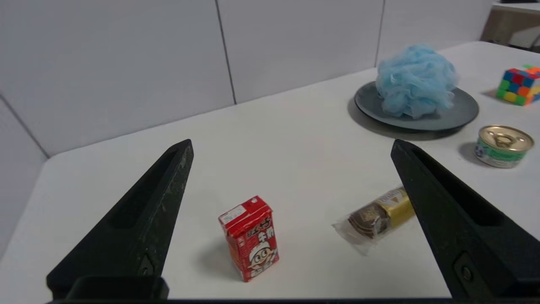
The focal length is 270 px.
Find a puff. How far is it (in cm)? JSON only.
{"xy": [415, 80], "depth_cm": 46.7}
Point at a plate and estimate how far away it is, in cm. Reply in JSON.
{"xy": [461, 111], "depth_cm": 50.7}
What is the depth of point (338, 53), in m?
0.680
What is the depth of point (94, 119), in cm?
54.1
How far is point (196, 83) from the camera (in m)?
0.585
